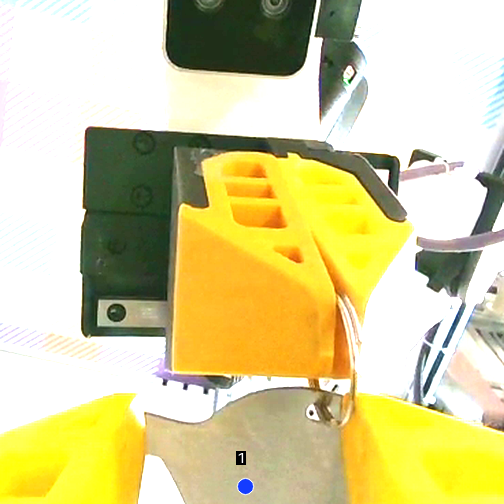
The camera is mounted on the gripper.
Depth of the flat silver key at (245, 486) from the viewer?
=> 9.8 cm
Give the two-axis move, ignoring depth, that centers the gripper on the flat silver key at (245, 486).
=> 0.1 cm right / 1.5 cm down
